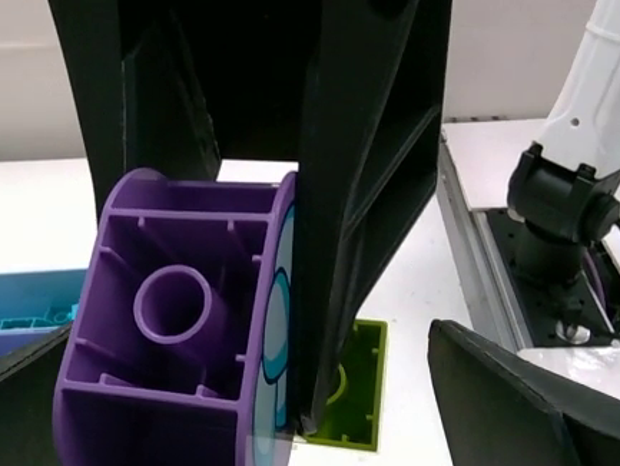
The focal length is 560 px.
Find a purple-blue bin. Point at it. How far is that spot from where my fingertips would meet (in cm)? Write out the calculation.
Where the fingertips would meet: pixel (257, 332), depth ~ 14.9 cm
Purple-blue bin: pixel (171, 413), depth ~ 9.5 cm
Forward = object depth - fingertip depth = 9.5 - 14.9 = -5.4 cm
Right of the fingertips ~ -1.2 cm
Down from the fingertips ~ 0.8 cm
Total distance = sqrt(forward**2 + right**2 + down**2) = sqrt((-5.4)**2 + (-1.2)**2 + 0.8**2) = 5.6 cm
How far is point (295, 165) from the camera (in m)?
0.745
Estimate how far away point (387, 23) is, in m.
0.093
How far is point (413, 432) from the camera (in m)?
0.461
